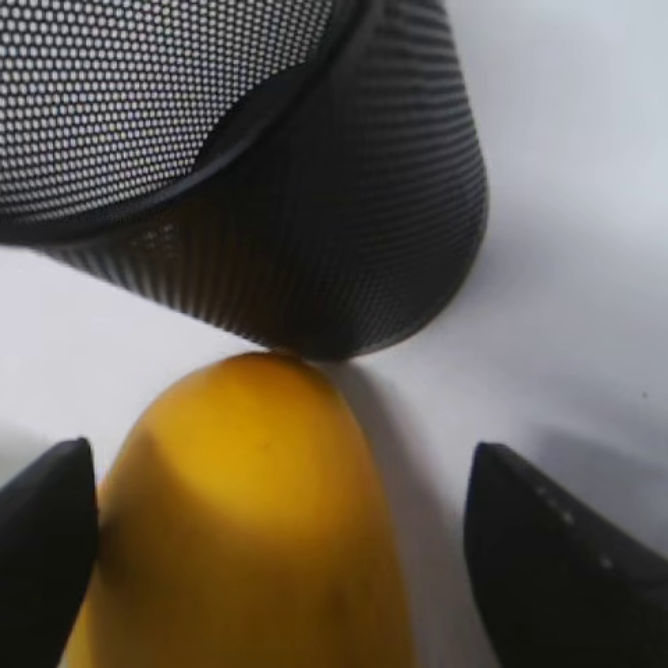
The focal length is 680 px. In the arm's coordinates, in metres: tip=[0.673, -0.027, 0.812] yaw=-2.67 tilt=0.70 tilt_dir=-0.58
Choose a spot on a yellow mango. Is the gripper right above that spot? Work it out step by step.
Yellow mango: at (251, 529)
Where the gripper would land: (279, 511)
Offset right in the image ≈ 0.000 m
Offset up in the image ≈ -0.001 m
Image right, in the arm's axes = (cos(yaw), sin(yaw)) = (cos(-2.67), sin(-2.67)) = (-0.891, -0.454)
Image up, in the arm's axes = (-sin(yaw), cos(yaw)) = (0.454, -0.891)
Move = offset right * image right + offset up * image up = 0.000 * (-0.891, -0.454) + (-0.001) * (0.454, -0.891) = (0.000, 0.001) m
Target = tip + move = (0.673, -0.027) + (0.000, 0.001) = (0.673, -0.026) m
Length of the move = sqrt(0.000^2 + 0.001^2) = 0.001 m
Lined up (within 0.02 m)? 0.001 < 0.02, so yes
